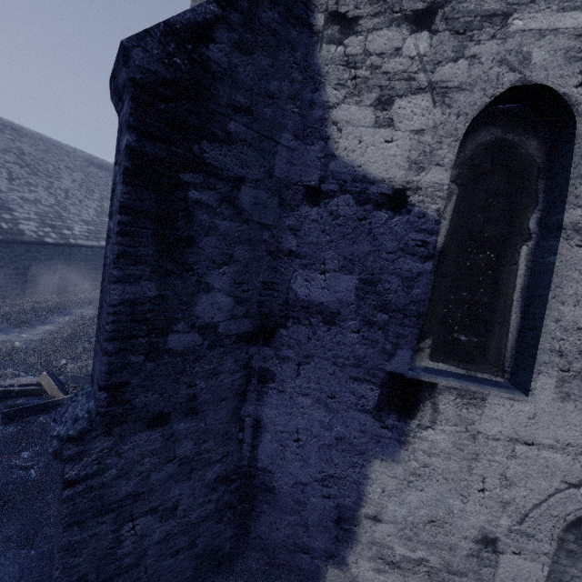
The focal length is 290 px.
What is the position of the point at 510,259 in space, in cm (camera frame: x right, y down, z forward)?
(212, -30, 281)

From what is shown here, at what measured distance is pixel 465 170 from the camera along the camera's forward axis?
282cm

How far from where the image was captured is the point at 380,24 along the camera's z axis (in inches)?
101

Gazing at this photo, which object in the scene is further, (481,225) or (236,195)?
(481,225)

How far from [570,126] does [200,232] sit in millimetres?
3188

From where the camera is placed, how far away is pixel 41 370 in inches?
270

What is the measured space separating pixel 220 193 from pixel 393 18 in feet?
7.07

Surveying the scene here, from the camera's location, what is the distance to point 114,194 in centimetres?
230

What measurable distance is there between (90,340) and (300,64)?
32.5ft

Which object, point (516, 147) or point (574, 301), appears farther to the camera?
point (516, 147)

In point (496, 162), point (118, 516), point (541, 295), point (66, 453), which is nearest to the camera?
point (66, 453)

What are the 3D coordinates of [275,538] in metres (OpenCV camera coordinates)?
(-0.17, 2.73, 3.21)

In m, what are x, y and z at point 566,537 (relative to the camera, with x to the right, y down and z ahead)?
(2.49, 2.22, 2.62)

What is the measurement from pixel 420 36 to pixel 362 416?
349cm

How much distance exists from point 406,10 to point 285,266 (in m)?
2.46

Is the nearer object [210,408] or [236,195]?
[236,195]

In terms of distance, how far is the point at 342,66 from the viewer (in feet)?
8.72

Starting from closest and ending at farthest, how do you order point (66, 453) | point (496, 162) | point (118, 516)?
point (66, 453)
point (118, 516)
point (496, 162)

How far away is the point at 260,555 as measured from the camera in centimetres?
327

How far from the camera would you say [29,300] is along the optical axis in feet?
41.6

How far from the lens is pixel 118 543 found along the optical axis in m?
2.46

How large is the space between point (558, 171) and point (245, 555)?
4.99 m

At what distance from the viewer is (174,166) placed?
86.8 inches
